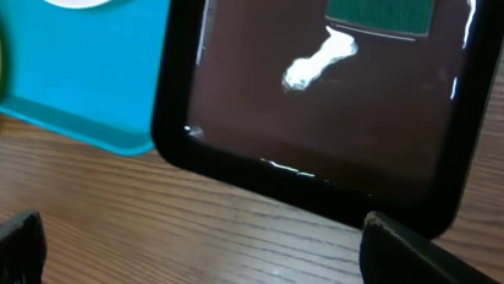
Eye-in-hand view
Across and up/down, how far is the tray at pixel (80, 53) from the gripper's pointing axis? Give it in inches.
4.2 in left, then 1.9 in down
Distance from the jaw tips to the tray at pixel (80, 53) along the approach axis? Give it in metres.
approximately 0.258 m
